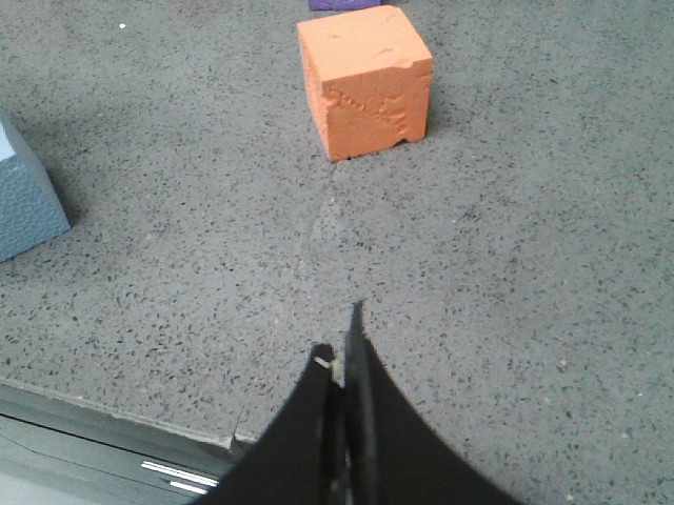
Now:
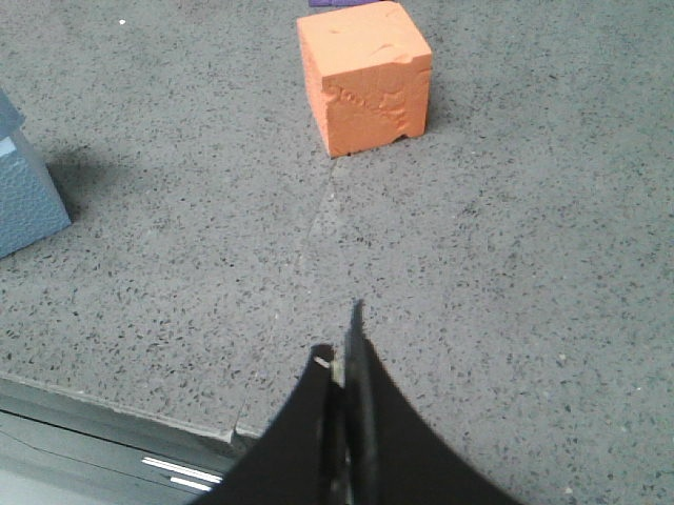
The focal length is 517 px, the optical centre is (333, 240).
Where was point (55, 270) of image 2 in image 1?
[54, 275]
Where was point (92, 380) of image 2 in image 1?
[91, 385]
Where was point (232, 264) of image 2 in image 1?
[231, 269]
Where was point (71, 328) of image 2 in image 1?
[70, 333]
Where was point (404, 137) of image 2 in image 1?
[405, 141]
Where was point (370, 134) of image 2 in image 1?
[370, 138]
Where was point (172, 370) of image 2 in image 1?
[171, 376]
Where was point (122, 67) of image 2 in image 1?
[122, 71]
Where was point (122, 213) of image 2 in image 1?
[122, 217]
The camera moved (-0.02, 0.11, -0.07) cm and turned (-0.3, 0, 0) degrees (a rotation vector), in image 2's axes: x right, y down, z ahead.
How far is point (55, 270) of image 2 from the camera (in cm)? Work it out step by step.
In image 1: (54, 275)
Lens distortion: small
Without the rotation = (54, 275) rotated by (0.3, 0, 0) degrees = (54, 272)
Shift in y = 272 − 270 = 2 px, too small to triangulate
Depth by eye ≈ 28.4 cm
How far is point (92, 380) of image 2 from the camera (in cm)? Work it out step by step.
In image 1: (91, 385)
Lens distortion: small
Without the rotation = (91, 385) rotated by (0.3, 0, 0) degrees = (91, 382)
Shift in y = 382 − 380 = 2 px, too small to triangulate
Depth by eye ≈ 24.5 cm
